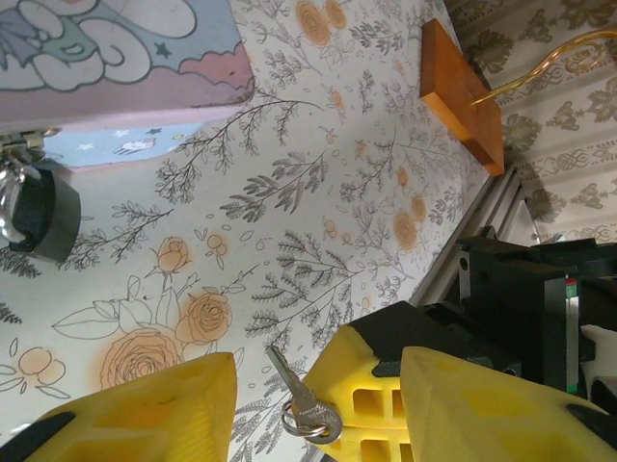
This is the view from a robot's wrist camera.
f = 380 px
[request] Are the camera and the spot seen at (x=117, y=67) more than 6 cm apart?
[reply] yes
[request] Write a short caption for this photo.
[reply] Yellow gripper fingers hover near a key on a floral surface, with a padlock and a cartoon-decorated item nearby.
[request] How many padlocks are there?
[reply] There is one padlock.
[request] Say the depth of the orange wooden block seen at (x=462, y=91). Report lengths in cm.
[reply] 49 cm
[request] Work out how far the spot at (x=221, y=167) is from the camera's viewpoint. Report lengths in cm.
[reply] 23 cm
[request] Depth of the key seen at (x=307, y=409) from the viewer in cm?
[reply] 13 cm
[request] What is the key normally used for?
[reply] Opening a lock
